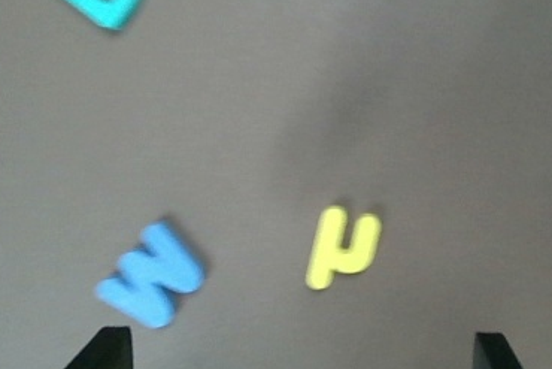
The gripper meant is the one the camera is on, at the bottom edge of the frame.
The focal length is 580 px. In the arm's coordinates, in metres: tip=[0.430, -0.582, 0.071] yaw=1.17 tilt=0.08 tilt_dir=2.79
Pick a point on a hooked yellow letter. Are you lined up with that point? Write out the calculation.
Hooked yellow letter: at (330, 257)
Going straight down, the gripper lands at: (316, 290)
Error right in the picture ≈ 0.006 m
Error up in the picture ≈ 0.013 m
Picture right, in the arm's axes = (cos(yaw), sin(yaw)) = (cos(1.17), sin(1.17)) = (0.390, 0.921)
Picture up, in the arm's axes = (-sin(yaw), cos(yaw)) = (-0.921, 0.390)
Move = error right · picture right + error up · picture up = 0.006 · (0.390, 0.921) + 0.013 · (-0.921, 0.390) = (-0.010, 0.011) m
Target = tip + move = (0.430, -0.582) + (-0.010, 0.011) = (0.420, -0.571) m
Distance to move = √((-0.010)² + 0.011²) = 0.015 m
Lined up (within 0.02 m)? 0.015 < 0.02, so yes
